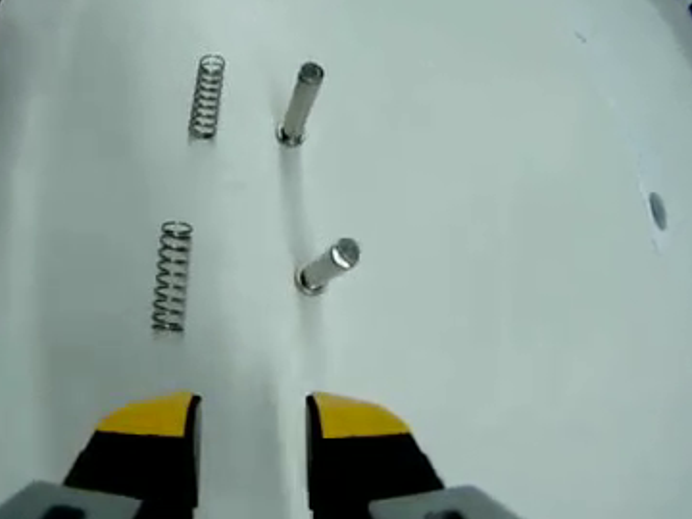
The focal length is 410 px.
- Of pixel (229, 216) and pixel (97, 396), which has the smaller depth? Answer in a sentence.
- Pixel (97, 396) is closer to the camera.
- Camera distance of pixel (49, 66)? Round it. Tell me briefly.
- Somewhere near 18cm.
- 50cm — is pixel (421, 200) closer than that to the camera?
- yes
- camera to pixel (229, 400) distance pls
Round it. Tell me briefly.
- 18cm from the camera.
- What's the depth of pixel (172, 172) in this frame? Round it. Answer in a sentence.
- It's about 19cm away.
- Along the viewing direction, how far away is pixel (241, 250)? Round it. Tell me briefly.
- Roughly 20cm.
